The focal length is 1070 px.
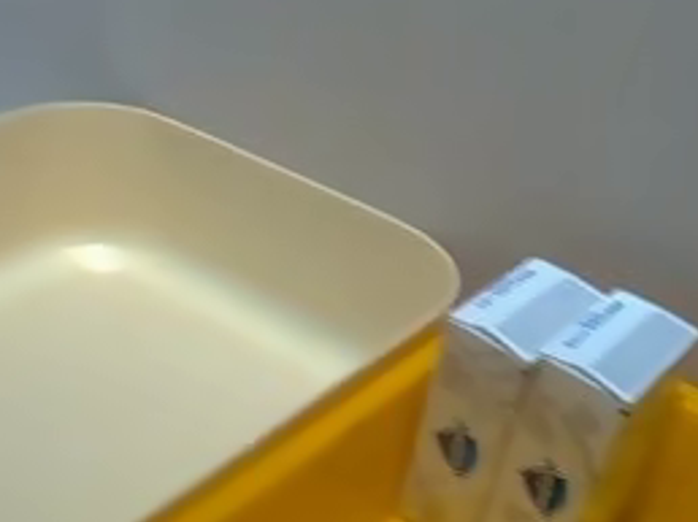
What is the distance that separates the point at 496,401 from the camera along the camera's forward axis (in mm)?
364

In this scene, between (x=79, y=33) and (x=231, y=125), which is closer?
(x=231, y=125)

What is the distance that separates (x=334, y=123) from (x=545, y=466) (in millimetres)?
194

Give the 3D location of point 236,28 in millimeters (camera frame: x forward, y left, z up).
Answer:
(500, 50, 104)

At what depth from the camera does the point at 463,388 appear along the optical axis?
1.215 feet

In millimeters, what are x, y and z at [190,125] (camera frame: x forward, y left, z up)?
(540, 77, 65)

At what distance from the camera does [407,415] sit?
0.393 meters

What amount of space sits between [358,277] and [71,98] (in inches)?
8.00

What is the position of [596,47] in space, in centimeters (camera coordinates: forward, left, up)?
(39.3, -9.0, 7.7)

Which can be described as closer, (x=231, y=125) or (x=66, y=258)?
(x=231, y=125)

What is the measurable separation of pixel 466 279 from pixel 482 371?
4.24 inches

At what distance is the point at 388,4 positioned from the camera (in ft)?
1.456

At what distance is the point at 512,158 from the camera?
431 millimetres

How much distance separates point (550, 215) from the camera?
1.405 ft

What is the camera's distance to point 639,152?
39.5 centimetres

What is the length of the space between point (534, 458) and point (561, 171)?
0.389 feet

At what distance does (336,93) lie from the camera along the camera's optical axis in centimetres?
47.6

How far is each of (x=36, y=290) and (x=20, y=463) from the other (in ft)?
0.420

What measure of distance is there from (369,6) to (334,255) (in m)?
0.113

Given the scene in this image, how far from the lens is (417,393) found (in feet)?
1.286
